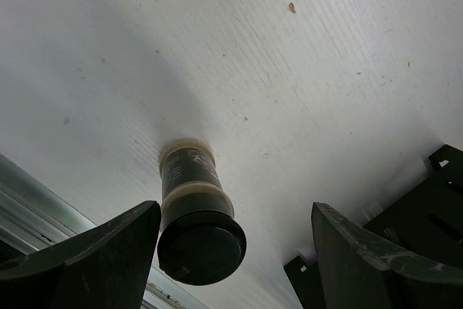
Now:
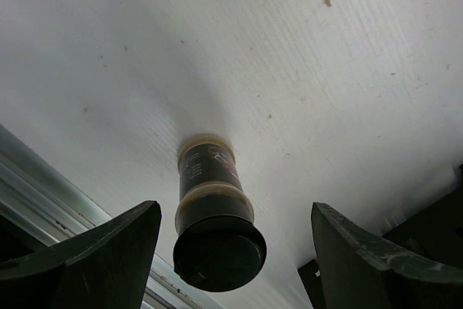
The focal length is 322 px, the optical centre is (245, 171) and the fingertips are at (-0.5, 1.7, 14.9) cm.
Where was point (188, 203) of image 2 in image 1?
[170, 202]
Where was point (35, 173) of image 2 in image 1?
[18, 187]
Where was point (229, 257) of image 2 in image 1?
[211, 250]
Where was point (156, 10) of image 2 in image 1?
[130, 22]
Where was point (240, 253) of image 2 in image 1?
[221, 246]
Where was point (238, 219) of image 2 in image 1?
[217, 213]
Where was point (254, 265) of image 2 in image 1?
[235, 256]
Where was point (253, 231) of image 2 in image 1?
[232, 224]
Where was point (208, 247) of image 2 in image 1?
[190, 240]
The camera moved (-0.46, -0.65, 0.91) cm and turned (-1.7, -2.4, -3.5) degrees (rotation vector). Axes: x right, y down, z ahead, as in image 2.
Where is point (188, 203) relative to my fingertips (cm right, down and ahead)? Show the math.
In image 1: (170, 202)
Lens distortion: small
Without the rotation = (170, 202) rotated by (1.7, 2.4, 3.5) degrees = (183, 188)
Disparity in y = 188 − 203 = -15 px
Pixels from centre = 188 − 171 = 17 px
Depth = (focal length × move down − pixels from centre × move ahead) / disparity = (322 × (-0.65) − 17 × 0.91) / (-15) = (-209.3 − 15.47) / (-15) = -224.77 / (-15) = 15.0 cm
Right of the camera = (x − centre x) × depth / focal length = (188 − 245) × 15.0 / 322 = -2.7 cm
Down from the camera = (y − centre y) × depth / focal length = (203 − 171) × 15.0 / 322 = 1.5 cm
From the fingertips = (right, down, depth) − fingertips = (-2.7, 1.5, 15.0) − (-0.5, 1.7, 14.9) = (-2.2, -0.2, 0.1) cm
Would closing now pinch that exact spot? maybe
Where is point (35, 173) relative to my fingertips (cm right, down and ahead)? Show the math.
In image 1: (18, 187)
Lens distortion: small
Without the rotation = (18, 187) rotated by (1.7, 2.4, 3.5) degrees = (37, 164)
Disparity in y = 164 − 173 = -9 px, too small to triangulate
Depth ≈ 22.7 cm
Right of the camera ≈ -15.0 cm
Down from the camera ≈ 0.2 cm
From the fingertips = (right, down, depth) − fingertips = (-15.0, 0.2, 22.7) − (-0.5, 1.7, 14.9) = (-14.5, -1.5, 7.8) cm
Would closing now pinch that exact spot? no
